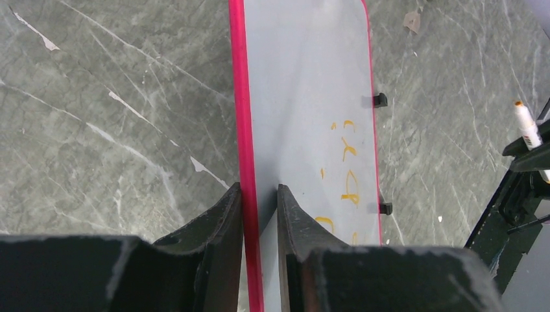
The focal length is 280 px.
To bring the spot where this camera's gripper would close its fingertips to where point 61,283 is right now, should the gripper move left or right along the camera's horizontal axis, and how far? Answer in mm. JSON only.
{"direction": "left", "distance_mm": 18}

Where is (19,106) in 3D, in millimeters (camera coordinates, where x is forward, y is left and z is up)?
(277, 256, 51)

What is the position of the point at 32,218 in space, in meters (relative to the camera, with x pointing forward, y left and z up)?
(0.281, 0.246, -0.061)

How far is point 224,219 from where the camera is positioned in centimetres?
9.4

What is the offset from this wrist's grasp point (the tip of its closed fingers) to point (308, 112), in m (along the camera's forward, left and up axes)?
(0.045, -0.030, 0.049)

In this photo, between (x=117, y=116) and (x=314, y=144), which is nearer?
(x=314, y=144)

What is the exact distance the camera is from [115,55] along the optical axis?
0.304 metres

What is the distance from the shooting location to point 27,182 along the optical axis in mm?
280

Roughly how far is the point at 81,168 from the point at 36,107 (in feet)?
0.241

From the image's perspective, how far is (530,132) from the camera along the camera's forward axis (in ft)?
0.710

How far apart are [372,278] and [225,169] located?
31.8 cm

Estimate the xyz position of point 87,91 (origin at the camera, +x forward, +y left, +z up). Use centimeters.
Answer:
(29.5, 19.9, 7.1)

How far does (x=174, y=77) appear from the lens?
323 millimetres

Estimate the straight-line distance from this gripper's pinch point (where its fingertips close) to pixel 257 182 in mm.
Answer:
14

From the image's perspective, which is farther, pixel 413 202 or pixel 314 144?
pixel 413 202

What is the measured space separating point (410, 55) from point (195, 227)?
45.2 centimetres

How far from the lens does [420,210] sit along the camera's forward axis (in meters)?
0.435

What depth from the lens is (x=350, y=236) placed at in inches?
9.99

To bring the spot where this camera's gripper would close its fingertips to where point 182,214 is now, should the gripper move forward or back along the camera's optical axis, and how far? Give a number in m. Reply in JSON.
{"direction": "forward", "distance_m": 0.177}

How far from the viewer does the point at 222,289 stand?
76mm

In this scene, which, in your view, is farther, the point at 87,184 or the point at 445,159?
the point at 445,159

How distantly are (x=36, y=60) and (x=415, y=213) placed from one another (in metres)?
0.519

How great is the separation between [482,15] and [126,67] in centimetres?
56.8

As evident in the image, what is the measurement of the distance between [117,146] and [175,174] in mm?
68

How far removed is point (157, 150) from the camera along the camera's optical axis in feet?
1.042

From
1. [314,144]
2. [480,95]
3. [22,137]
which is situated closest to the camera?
[314,144]

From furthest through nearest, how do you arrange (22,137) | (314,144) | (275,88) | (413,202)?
(413,202)
(22,137)
(314,144)
(275,88)
